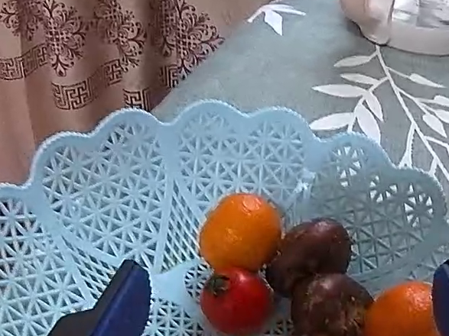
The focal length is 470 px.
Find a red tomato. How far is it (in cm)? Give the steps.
Position in the image: (235, 299)
Opposite edges: (205, 285), (267, 316)
Apparent span = sqrt((267 - 205)**2 + (316 - 285)**2) = 69 px
Real span ~ 2.9 cm
Depth = focal length * real span / apparent span = 470 * 2.9 / 69 = 19.8 cm
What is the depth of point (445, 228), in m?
0.21
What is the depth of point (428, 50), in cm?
44.9
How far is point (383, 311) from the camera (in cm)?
16.8
